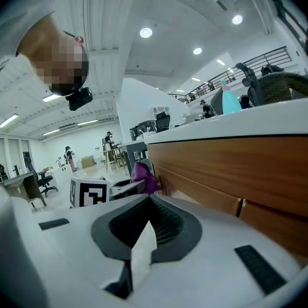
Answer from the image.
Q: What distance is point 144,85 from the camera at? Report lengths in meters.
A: about 3.6 meters
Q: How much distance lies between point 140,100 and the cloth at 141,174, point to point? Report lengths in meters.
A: about 3.9 meters
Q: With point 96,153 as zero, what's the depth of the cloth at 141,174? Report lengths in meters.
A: about -4.8 meters
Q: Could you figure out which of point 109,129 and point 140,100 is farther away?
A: point 109,129
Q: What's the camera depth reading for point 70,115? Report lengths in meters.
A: about 3.2 meters
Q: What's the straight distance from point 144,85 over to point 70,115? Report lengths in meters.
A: about 3.9 meters
